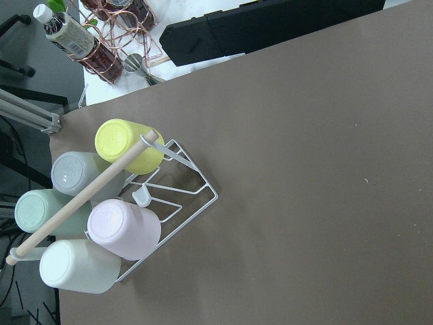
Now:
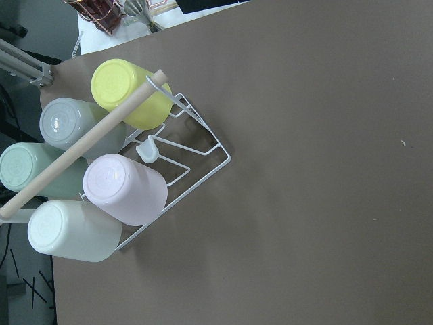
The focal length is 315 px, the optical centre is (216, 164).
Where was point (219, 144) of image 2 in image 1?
[207, 184]
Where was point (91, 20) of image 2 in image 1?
[95, 73]
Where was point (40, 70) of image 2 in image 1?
[50, 120]
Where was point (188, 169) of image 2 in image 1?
[180, 207]
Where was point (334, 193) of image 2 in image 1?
[308, 227]
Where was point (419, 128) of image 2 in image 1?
[379, 168]
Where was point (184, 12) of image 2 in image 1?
[177, 65]
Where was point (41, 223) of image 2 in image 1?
[51, 260]
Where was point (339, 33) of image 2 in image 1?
[309, 86]
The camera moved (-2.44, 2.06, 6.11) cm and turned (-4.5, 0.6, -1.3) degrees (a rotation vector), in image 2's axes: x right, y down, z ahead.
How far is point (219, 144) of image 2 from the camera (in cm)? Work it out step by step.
Same point in image 1: (207, 184)
Lens distortion: small
Without the rotation = (207, 184) rotated by (4.5, -0.6, 1.3) degrees = (204, 159)
Shift in x = 204 - 219 = -15 px
Pixels from centre = 204 - 216 = -12 px
Depth = (focal length * move right - pixels from centre * move ahead) / shift = (315 * (-2.44) - (-12) * 6.11) / (-15) = (-768.6 - (-73.32)) / (-15) = -695.28 / (-15) = 46.4 cm
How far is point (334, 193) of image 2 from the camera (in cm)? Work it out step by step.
Same point in image 1: (308, 227)
Lens distortion: small
Without the rotation = (308, 227) rotated by (4.5, -0.6, 1.3) degrees = (302, 203)
Shift in x = 302 - 334 = -32 px
Pixels from centre = 302 - 216 = 86 px
Depth = (focal length * move right - pixels from centre * move ahead) / shift = (315 * (-2.44) - 86 * 6.11) / (-32) = (-768.6 - 525.46) / (-32) = -1294.06 / (-32) = 40.4 cm
